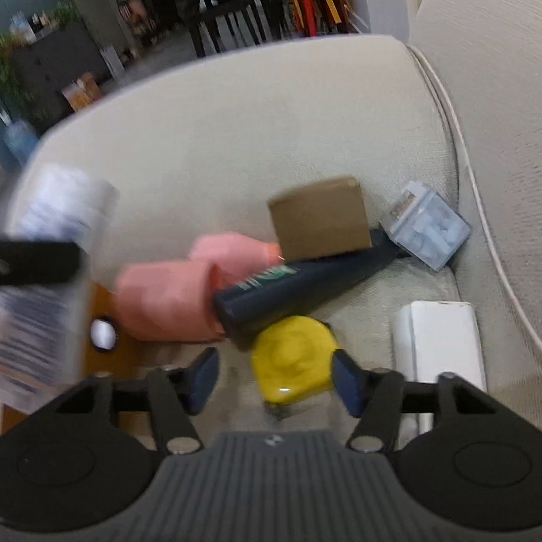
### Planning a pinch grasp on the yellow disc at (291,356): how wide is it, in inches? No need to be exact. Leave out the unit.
2

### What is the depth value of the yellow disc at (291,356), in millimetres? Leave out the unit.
173

